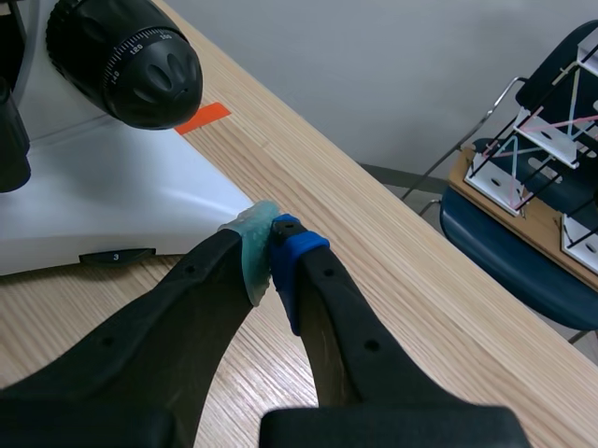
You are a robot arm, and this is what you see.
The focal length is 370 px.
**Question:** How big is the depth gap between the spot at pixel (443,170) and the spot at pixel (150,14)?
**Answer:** approx. 115 centimetres

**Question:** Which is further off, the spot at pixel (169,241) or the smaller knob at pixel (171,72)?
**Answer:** the spot at pixel (169,241)

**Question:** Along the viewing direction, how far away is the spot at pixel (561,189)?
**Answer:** approx. 98 centimetres

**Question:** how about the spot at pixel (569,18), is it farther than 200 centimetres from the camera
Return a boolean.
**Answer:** false

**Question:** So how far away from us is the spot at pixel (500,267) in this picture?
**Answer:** approx. 81 centimetres

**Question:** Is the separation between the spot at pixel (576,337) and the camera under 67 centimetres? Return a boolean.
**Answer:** false

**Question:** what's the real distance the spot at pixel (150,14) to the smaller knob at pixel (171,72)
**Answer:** approx. 3 centimetres

